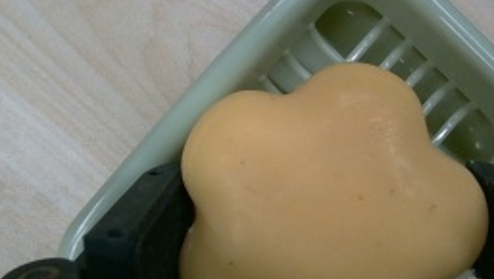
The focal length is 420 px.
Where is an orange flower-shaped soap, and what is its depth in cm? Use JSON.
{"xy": [341, 224], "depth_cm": 7.5}
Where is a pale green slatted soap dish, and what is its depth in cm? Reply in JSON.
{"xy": [362, 12], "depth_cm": 12.0}
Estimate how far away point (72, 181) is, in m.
0.129
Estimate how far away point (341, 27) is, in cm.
12.3
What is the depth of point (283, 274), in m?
0.073
